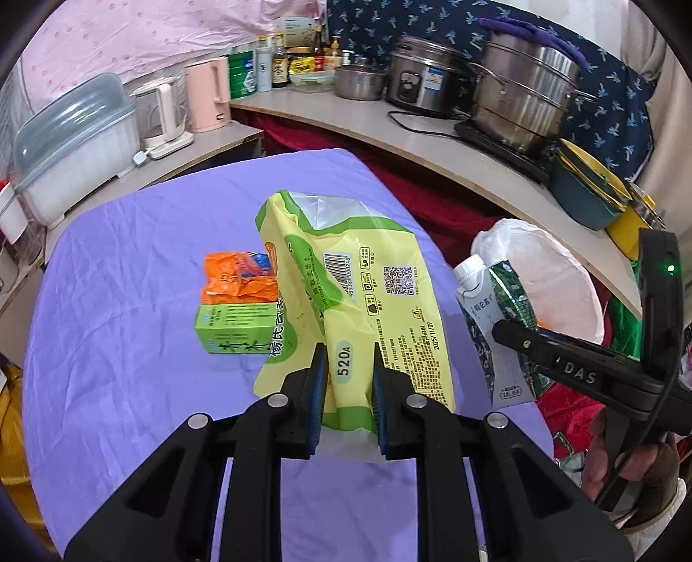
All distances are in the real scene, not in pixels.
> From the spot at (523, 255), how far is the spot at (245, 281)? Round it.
0.47 m
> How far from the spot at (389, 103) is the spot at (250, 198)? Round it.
0.66 m
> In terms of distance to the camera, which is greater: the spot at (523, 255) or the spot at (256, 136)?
the spot at (256, 136)
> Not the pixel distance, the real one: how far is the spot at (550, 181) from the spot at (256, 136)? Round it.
0.81 m
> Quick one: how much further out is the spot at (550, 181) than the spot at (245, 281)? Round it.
0.23 m
